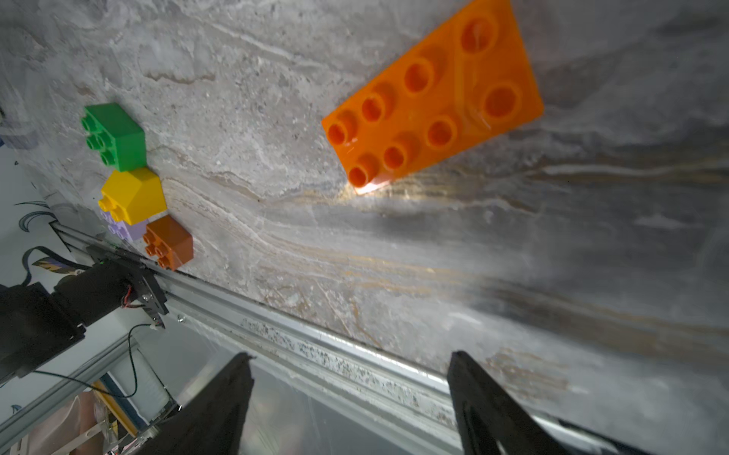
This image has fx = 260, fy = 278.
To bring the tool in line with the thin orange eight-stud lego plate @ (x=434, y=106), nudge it right.
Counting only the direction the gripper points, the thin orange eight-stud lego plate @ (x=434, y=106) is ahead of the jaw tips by 1.9 cm.
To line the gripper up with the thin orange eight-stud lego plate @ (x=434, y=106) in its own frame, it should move 2.3 cm right and 8.3 cm up.
